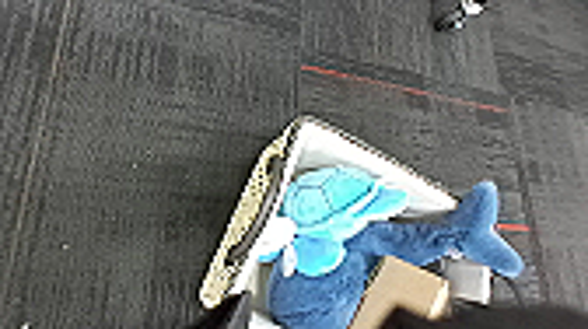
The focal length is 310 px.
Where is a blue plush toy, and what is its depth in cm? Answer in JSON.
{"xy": [334, 201], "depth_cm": 42.2}
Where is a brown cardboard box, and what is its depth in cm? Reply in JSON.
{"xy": [407, 288], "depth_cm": 41.5}
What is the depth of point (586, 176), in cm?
95.2
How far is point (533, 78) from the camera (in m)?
0.979
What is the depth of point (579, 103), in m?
1.042
